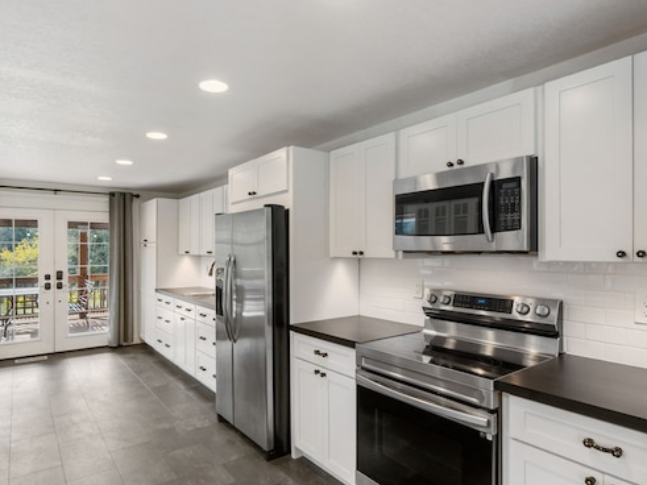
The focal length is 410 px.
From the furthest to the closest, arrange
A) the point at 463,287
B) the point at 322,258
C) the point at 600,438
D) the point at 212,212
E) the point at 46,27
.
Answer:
the point at 212,212 > the point at 322,258 > the point at 463,287 > the point at 46,27 > the point at 600,438

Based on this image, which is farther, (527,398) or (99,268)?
(99,268)

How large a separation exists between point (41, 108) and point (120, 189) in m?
3.66

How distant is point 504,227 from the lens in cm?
202

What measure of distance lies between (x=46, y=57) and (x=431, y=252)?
2245mm

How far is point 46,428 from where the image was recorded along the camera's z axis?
3.30 meters

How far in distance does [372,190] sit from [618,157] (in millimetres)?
1368

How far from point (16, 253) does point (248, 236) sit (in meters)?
4.33

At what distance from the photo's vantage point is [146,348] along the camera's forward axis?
19.6ft

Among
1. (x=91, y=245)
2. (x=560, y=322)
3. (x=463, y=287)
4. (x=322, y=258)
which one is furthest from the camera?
(x=91, y=245)

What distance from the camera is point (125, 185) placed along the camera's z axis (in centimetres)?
588

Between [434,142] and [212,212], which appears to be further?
[212,212]

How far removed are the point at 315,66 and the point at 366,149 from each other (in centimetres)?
78

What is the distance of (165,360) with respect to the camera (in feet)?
17.5

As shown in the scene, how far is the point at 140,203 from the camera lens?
6.32 meters

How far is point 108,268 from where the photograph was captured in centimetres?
604

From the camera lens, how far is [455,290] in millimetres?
2604

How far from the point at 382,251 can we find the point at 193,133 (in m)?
1.88

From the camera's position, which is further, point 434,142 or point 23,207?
point 23,207

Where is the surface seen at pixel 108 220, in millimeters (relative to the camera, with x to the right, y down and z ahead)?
(-3249, -326, 6084)

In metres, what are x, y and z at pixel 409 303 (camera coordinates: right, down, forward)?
(0.60, 0.43, 2.90)

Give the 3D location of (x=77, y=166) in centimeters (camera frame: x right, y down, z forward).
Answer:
(-280, -86, 458)

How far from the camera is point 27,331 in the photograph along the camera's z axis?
553cm
